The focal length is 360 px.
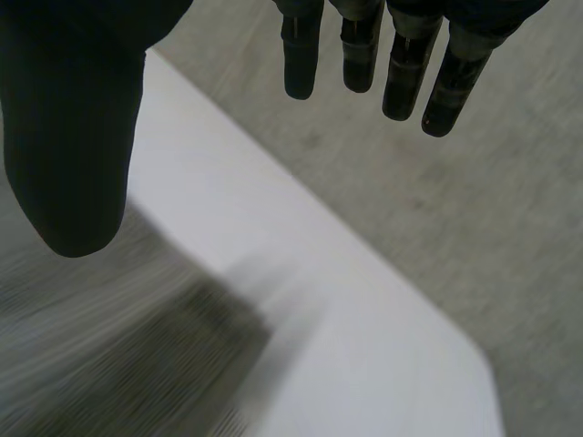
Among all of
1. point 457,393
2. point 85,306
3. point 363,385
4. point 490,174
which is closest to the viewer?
point 85,306

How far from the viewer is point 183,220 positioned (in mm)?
339

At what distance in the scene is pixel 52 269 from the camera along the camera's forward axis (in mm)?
223

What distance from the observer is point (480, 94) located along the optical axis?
0.504 metres

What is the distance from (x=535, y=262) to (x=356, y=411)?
0.392 metres

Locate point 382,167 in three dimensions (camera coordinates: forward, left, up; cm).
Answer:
(57.7, -15.1, 7.6)

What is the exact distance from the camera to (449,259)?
564mm

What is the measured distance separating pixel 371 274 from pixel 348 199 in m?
0.144

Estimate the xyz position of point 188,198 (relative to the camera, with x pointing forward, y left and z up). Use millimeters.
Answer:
(371, 103, 18)

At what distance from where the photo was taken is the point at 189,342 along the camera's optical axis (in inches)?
9.69

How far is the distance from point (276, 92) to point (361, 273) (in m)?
0.342

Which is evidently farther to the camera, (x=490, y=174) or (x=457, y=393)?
(x=490, y=174)

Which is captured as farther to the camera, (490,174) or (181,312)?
(490,174)

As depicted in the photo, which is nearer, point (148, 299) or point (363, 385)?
point (148, 299)

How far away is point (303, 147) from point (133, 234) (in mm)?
392

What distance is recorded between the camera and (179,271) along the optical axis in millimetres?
287

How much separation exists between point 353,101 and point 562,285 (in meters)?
0.409

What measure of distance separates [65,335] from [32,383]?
0.030 meters

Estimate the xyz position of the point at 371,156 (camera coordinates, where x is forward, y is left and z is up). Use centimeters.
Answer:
(58.1, -13.4, 9.6)

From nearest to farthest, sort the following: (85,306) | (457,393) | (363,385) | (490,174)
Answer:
(85,306) < (363,385) < (457,393) < (490,174)

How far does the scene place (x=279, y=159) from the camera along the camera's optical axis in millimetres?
644

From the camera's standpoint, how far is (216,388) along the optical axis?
0.232 m

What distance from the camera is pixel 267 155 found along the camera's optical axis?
641 mm
